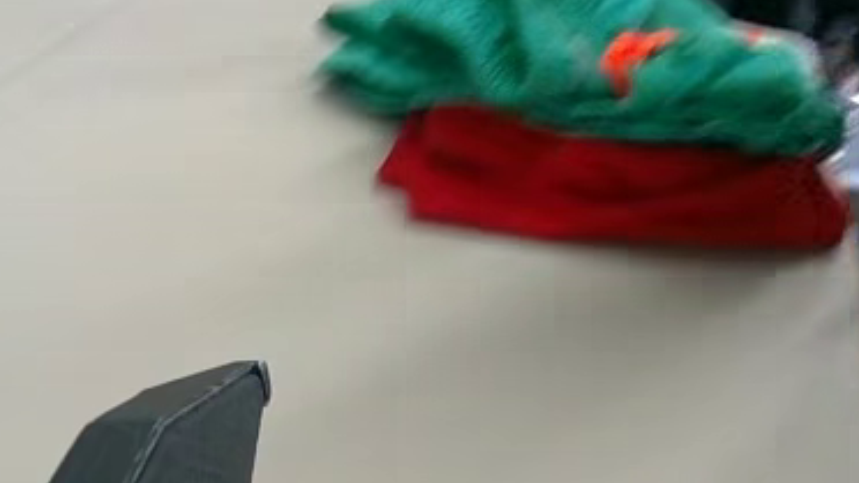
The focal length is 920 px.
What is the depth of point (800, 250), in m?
0.366
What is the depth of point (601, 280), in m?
0.324
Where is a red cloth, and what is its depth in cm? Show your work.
Pixel: (476, 169)
Edges: (391, 154), (846, 224)
Size in pixels = sqrt((846 - 391)^2 + (224 - 154)^2) = 460 px
Real size: about 18.5 cm
Distance = focal length * real size / size in pixels = 920 * 18.5 / 460 = 37.0 cm
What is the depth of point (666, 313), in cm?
31.6
